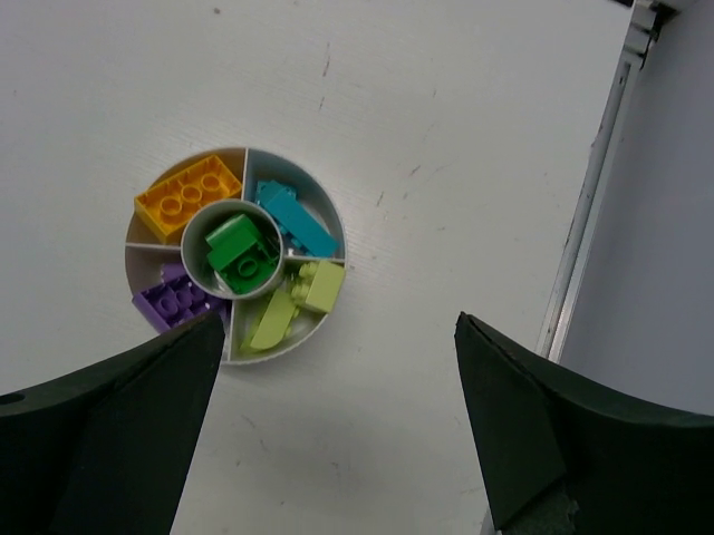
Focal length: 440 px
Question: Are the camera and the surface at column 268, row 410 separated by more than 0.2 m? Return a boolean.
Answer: true

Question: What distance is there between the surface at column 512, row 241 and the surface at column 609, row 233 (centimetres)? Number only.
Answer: 11.8

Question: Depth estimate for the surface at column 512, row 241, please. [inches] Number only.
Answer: 16.6

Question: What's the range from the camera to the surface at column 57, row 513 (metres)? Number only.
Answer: 0.071

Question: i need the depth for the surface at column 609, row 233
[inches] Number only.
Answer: 17.8

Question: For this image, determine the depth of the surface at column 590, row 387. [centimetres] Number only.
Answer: 8.7

